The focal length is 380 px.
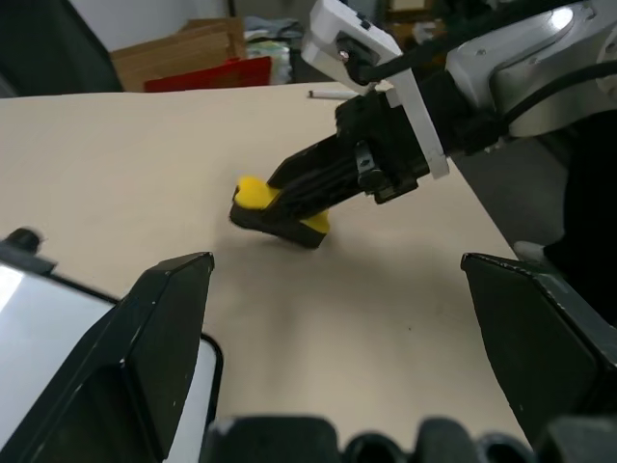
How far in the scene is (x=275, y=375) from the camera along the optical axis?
0.223 m

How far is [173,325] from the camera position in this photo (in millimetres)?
74

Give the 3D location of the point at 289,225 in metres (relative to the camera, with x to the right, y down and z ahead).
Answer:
(-0.013, -0.005, 0.263)

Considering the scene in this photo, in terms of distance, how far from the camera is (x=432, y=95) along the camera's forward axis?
204 millimetres

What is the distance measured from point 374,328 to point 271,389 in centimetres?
7.5

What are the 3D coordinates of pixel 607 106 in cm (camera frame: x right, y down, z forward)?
(14.9, -6.3, 18.7)

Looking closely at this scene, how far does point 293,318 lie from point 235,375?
5.1cm

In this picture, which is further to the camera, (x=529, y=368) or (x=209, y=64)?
(x=209, y=64)

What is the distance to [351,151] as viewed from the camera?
0.225m

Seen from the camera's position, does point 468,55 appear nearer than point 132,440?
No

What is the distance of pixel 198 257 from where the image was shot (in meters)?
0.097

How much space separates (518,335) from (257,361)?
0.583 feet

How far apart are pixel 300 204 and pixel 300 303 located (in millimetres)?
67

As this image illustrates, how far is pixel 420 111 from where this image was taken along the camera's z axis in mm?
194

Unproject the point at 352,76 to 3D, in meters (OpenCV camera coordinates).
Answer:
(0.021, -0.076, 0.184)

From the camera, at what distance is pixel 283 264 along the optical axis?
28.6cm

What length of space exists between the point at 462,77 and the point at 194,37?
86.4 cm

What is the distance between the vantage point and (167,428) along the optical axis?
0.070 meters

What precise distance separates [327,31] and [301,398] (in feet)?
0.626

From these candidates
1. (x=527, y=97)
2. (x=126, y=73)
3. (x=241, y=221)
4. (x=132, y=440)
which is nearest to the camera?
(x=132, y=440)

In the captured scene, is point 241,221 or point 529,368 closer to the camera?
point 529,368

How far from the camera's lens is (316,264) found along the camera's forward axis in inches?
11.24

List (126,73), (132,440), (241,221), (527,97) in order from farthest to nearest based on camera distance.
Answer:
(126,73)
(241,221)
(527,97)
(132,440)
